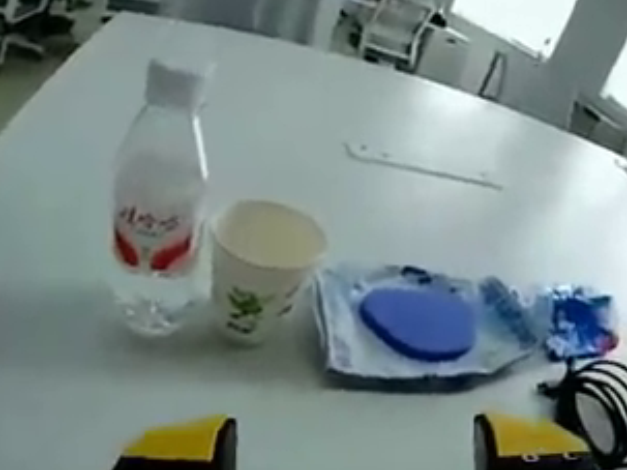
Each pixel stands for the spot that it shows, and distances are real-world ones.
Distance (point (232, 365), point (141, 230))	11.4cm.
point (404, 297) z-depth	37.0cm.
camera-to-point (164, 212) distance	21.3cm.
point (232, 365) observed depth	27.9cm.
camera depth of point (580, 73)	266.2cm.
